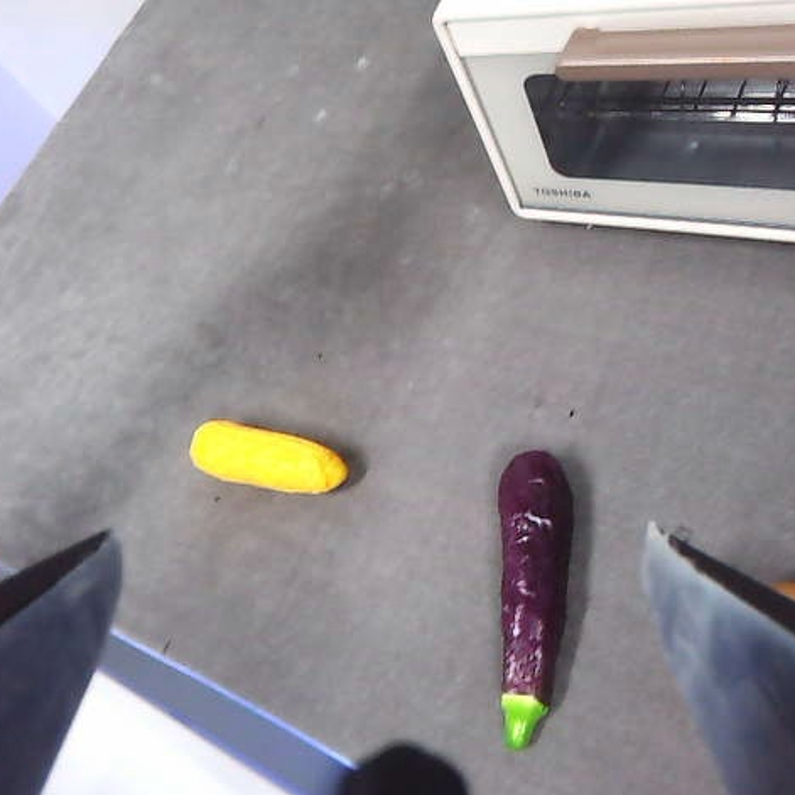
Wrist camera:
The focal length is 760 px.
> Is the straight-line distance between the gripper's fingertips and the eggplant at most 70 cm?
[1] No
[2] Yes
2
> Where the corn is the reference, is the eggplant right or left of it in the photo?
[1] left
[2] right
2
> Does forward motion of 20 cm put the gripper's fingertips on the far side of the point level with the corn?
[1] Yes
[2] No
2
